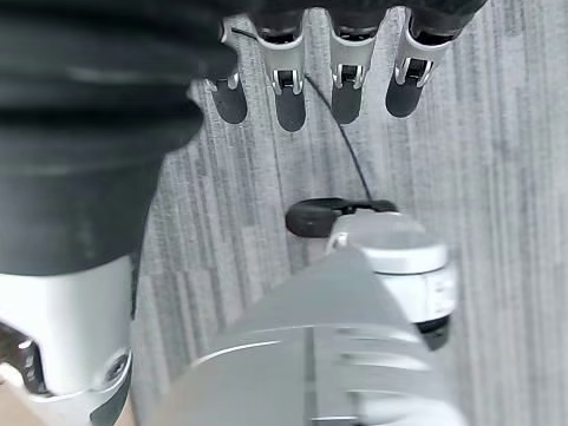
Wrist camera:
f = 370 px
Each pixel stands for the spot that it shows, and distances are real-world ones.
Please determine how far apart the spot at pixel [335, 152] and the spot at pixel [76, 410] are.
They're about 58.2 cm apart.
Need depth of the spot at pixel [113, 210] from the camera.
Roughly 5.9 cm from the viewpoint.
Depth order question: does the spot at pixel [426, 262] come after the spot at pixel [54, 270] going away from the camera? Answer yes or no.
Yes.
Which is nearer in depth, the spot at pixel [335, 152] or the spot at pixel [113, 332]?
Going with the spot at pixel [113, 332].
